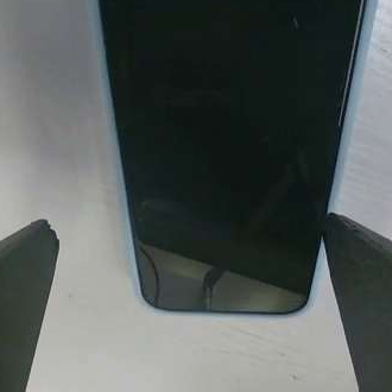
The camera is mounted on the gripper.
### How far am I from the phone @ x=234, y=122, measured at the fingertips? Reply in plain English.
Close to 3.6 centimeters.

